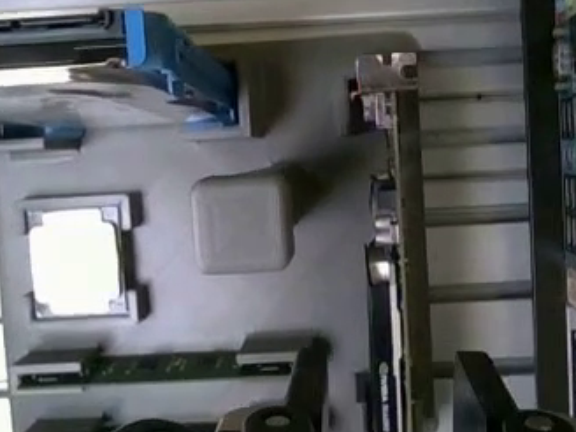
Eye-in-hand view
I need to know: is the gpu at pixel (x=394, y=232) over 62 centimetres from the camera?
A: No
B: Yes
A: No

Determine whether point (x=343, y=239) is positioned at a distance of less than 62 centimetres from the camera.
A: Yes
B: No
A: Yes

Please verify whether the lens is less than 50 centimetres from point (x=194, y=109).
A: Yes
B: No
A: Yes

How far apart, point to point, are point (x=343, y=239) and the gpu at pixel (x=394, y=232)?
A: 8.0 centimetres
B: 11.5 centimetres
A: 8.0 centimetres

